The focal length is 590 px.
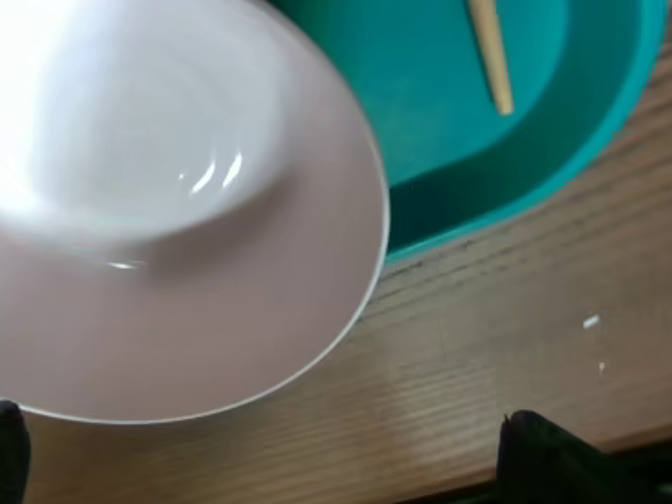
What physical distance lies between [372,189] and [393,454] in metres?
0.180

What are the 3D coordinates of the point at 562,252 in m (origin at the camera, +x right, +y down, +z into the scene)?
(0.073, 0.000, 0.203)

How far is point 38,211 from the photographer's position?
14.7 centimetres

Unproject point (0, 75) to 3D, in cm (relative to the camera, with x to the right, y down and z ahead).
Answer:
(-7.3, -3.8, 11.9)

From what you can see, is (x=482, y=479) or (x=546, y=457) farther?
(x=482, y=479)

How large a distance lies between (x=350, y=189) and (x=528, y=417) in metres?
0.056

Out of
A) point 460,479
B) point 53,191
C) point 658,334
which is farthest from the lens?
point 460,479

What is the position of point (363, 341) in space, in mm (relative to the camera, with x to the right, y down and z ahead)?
(9, 32, 219)

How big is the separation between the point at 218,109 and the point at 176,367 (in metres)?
0.070

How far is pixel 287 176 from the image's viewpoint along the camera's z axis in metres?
0.140

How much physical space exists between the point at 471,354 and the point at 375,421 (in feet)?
0.166

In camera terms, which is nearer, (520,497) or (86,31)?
(520,497)

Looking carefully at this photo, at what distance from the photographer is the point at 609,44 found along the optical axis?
0.146m

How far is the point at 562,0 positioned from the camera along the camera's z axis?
0.146m

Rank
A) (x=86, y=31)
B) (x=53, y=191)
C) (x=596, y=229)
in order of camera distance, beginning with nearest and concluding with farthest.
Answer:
(x=86, y=31) → (x=53, y=191) → (x=596, y=229)

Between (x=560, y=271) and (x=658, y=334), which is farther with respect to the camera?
(x=658, y=334)

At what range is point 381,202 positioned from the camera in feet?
0.380

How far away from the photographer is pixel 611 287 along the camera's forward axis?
21.6cm

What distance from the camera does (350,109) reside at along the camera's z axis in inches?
4.12

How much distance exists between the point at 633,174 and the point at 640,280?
4.6cm

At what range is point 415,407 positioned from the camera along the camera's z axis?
0.807 feet

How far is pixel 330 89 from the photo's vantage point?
0.105 meters

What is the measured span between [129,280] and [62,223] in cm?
2.4
